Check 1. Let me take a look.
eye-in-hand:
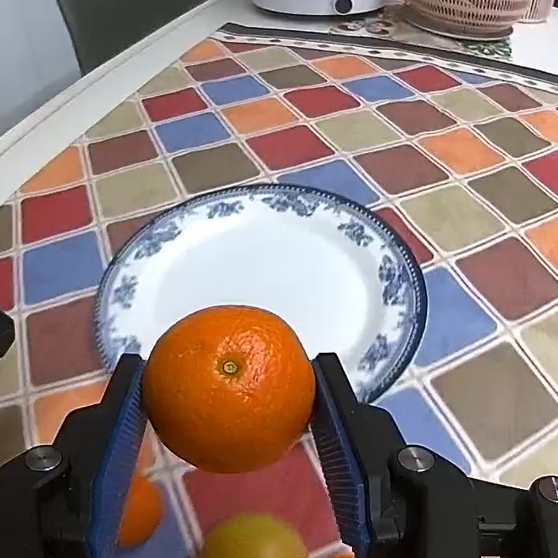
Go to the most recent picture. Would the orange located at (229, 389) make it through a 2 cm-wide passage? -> no
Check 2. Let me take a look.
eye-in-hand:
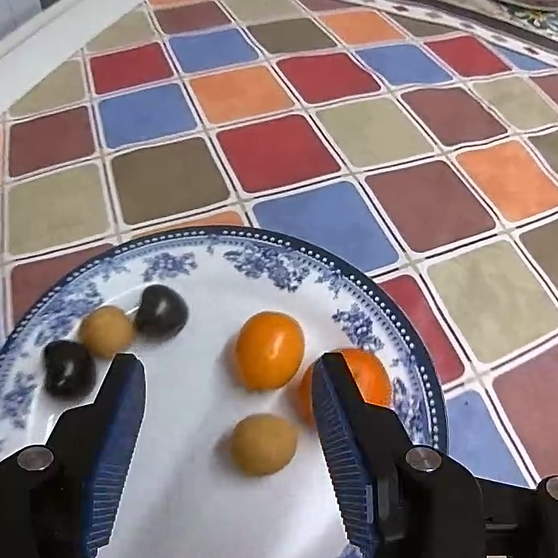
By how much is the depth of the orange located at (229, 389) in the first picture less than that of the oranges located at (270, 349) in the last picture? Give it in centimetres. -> 11.3 cm
